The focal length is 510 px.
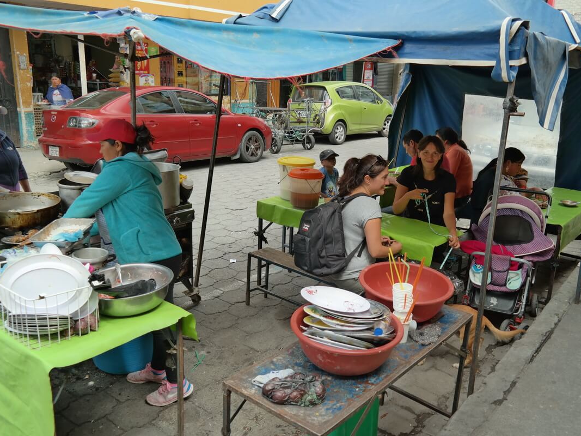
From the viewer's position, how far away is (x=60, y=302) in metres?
2.29

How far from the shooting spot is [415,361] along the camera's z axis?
2.42 meters

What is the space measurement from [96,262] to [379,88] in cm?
1980

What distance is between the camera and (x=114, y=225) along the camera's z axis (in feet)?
10.2

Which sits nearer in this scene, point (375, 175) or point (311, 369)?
point (311, 369)

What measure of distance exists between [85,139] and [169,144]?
1.53m

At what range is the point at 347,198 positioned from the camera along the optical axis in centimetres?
345

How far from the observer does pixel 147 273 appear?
9.34 feet

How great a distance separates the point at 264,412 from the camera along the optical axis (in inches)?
128

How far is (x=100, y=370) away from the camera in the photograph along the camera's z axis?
12.0ft

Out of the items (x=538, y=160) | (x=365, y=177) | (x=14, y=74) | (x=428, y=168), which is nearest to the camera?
(x=365, y=177)

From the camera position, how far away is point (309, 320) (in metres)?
2.34

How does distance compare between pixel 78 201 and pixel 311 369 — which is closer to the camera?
pixel 311 369

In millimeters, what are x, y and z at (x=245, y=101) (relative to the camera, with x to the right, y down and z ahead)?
(-1379, -3569, 15471)

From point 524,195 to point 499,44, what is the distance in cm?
267

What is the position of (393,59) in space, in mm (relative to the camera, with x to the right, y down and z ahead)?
(795, -1222, 3897)

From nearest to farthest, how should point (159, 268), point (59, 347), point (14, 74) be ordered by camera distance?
point (59, 347) < point (159, 268) < point (14, 74)

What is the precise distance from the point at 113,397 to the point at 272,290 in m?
2.06

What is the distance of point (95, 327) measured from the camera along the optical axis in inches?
92.6

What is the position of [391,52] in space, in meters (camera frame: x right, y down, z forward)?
(0.78, -1.28, 3.89)

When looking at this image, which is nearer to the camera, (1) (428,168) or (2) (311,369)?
(2) (311,369)

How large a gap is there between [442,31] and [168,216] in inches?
100

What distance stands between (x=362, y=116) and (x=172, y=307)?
1274cm
